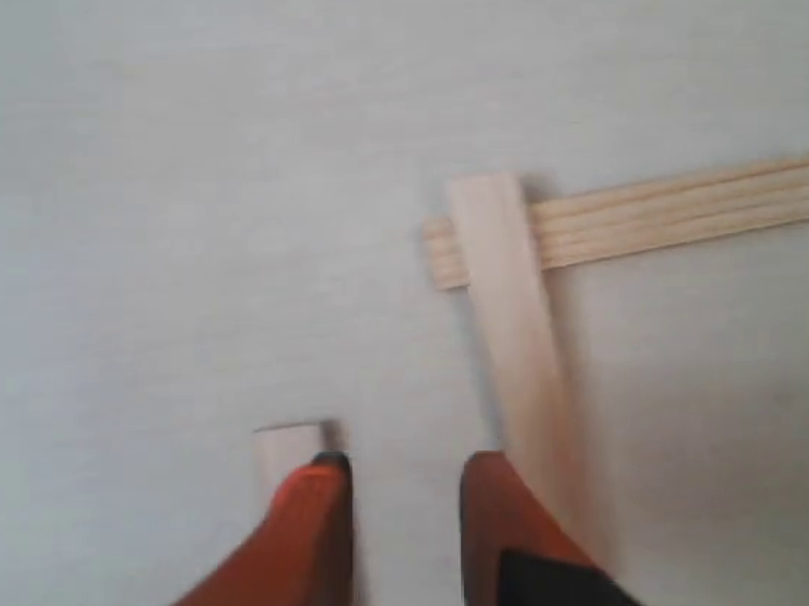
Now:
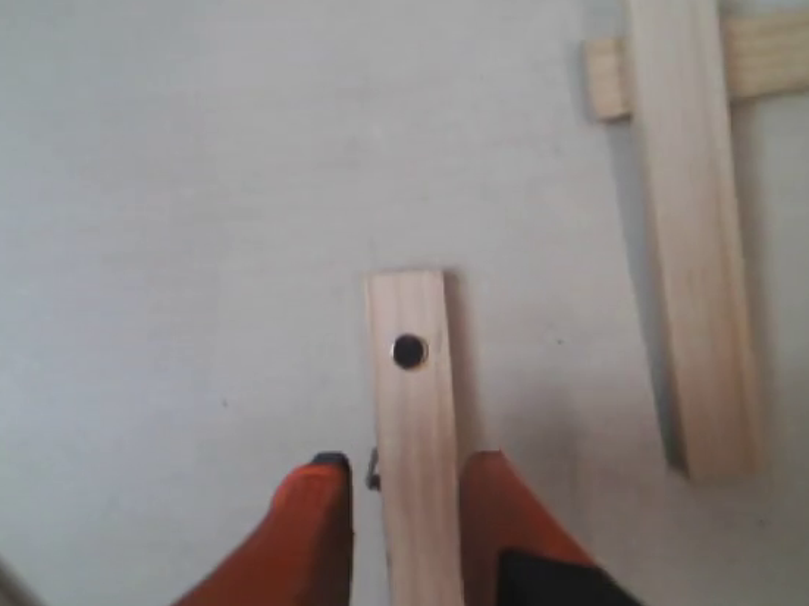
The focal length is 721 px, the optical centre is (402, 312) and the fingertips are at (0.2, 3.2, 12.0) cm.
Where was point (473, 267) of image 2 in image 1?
[346, 419]
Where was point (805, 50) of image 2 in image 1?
[601, 227]
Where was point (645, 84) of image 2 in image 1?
[470, 257]
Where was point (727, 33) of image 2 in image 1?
[533, 214]
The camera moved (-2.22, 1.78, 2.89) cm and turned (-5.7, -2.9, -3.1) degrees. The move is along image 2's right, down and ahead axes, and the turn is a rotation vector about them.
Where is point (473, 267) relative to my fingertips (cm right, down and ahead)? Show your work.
Same point in image 1: (346, 419)
Lens distortion: small
Without the rotation = (346, 419) rotated by (5.7, 2.9, 3.1) degrees = (379, 344)
Shift in x = 379 - 473 = -94 px
Pixels from centre = 379 - 402 = -23 px
Depth = (focal length * move right - pixels from centre * move ahead) / shift = (721 * (-2.22) - (-23) * 2.89) / (-94) = (-1600.62 - (-66.47)) / (-94) = -1534.15 / (-94) = 16.3 cm
Right of the camera = (x - centre x) * depth / focal length = (473 - 402) * 16.3 / 721 = 1.6 cm
Down from the camera = (y - centre y) * depth / focal length = (267 - 312) * 16.3 / 721 = -1.0 cm
From the fingertips = (right, down, depth) - fingertips = (1.6, -1.0, 16.3) - (0.2, 3.2, 12.0) = (1.4, -4.2, 4.3) cm
Is that point where the fingertips would close? no
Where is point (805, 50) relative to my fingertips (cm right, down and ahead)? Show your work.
Same point in image 1: (601, 227)
Lens distortion: small
Without the rotation = (601, 227) rotated by (5.7, 2.9, 3.1) degrees = (651, 164)
Shift in x = 651 - 805 = -154 px
Pixels from centre = 651 - 402 = 249 px
Depth = (focal length * move right - pixels from centre * move ahead) / shift = (721 * (-2.22) - 249 * 2.89) / (-154) = (-1600.62 - 719.61) / (-154) = -2320.23 / (-154) = 15.1 cm
Right of the camera: about 8.3 cm
Down from the camera: about -5.4 cm
From the fingertips = (right, down, depth) - fingertips = (8.3, -5.4, 15.1) - (0.2, 3.2, 12.0) = (8.1, -8.6, 3.1) cm
Is that point where the fingertips would close? no
